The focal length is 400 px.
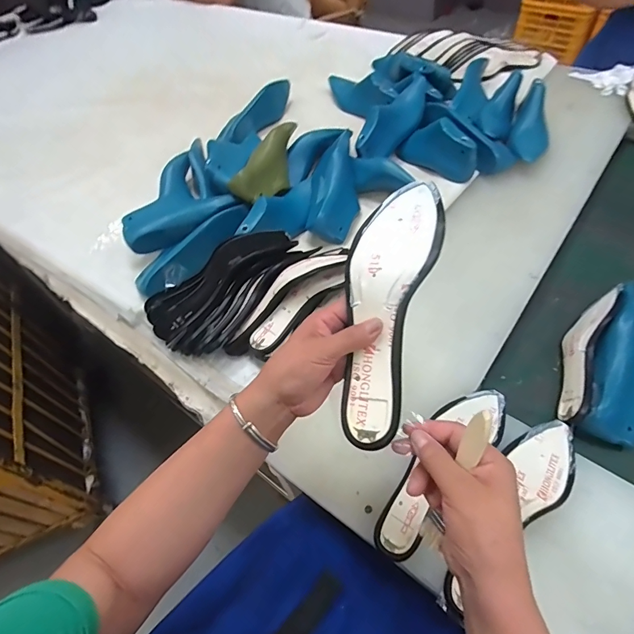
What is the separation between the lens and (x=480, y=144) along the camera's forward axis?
2.792 feet

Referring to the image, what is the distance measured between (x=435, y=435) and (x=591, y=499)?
362mm

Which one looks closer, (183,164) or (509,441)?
(509,441)

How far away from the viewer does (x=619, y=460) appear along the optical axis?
1.851 ft

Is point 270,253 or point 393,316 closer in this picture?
point 393,316

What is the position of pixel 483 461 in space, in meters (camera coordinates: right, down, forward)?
(0.128, 0.111, 0.307)

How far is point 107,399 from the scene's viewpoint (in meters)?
1.642

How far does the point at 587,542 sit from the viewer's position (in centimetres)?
50.2

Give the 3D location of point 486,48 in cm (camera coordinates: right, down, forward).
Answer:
(48.3, -76.7, 114.1)

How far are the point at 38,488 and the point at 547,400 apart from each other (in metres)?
1.118

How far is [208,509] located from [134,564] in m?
0.070

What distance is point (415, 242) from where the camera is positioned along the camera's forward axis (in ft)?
1.167

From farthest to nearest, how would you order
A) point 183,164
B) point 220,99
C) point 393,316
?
point 220,99
point 183,164
point 393,316

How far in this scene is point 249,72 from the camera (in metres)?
1.270

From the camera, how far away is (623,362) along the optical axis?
58.2 centimetres

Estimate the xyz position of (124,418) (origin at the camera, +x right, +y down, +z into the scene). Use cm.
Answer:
(-81.1, 42.9, 167.8)

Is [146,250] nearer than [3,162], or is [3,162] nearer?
[146,250]

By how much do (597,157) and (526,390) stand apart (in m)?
0.642

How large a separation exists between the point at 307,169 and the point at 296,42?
85.5cm

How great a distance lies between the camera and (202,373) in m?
0.643

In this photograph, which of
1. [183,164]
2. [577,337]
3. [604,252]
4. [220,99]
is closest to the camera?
[577,337]

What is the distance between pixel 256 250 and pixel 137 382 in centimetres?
127.2

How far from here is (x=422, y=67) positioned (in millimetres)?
989
